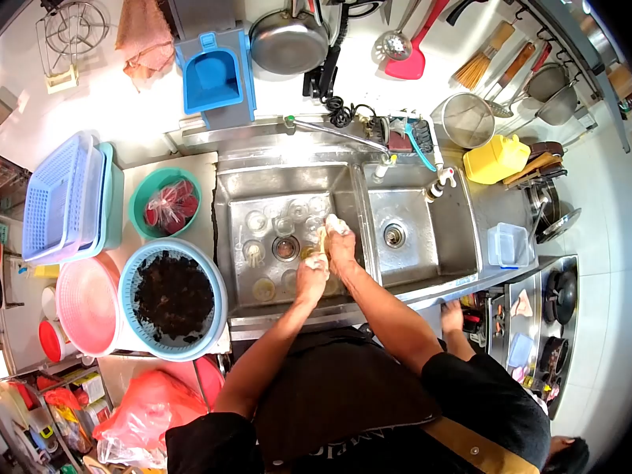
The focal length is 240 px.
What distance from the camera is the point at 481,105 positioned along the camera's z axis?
21.19 inches

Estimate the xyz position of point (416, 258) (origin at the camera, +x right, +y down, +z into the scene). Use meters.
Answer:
(0.490, 0.101, 1.103)

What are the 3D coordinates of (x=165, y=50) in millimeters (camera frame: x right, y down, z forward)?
(-255, -333, 268)

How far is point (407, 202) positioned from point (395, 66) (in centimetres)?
78.5

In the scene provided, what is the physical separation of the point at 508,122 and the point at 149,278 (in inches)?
54.93

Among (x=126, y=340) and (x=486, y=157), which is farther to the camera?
(x=486, y=157)

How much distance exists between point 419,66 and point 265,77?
0.365m

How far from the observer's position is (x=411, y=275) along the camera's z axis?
104.3cm

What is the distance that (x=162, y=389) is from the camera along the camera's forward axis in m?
0.539

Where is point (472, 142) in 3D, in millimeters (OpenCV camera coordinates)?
(489, -291, 598)

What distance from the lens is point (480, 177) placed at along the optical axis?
81.1 cm

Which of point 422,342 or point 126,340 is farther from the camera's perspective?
point 126,340

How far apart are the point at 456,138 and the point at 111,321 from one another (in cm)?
125.4

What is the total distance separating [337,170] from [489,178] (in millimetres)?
656

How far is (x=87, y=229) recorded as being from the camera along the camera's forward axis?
0.416 m

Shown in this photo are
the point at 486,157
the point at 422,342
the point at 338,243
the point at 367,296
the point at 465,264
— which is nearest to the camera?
the point at 422,342

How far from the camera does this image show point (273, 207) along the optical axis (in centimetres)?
100.2

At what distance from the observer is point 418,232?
1.115 meters

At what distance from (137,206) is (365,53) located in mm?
718

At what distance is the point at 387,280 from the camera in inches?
40.67

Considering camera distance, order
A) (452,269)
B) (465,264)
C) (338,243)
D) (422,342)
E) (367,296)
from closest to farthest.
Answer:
(422,342) < (367,296) < (338,243) < (465,264) < (452,269)

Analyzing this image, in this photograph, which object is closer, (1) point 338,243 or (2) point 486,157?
(1) point 338,243

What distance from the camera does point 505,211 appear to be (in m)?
0.908
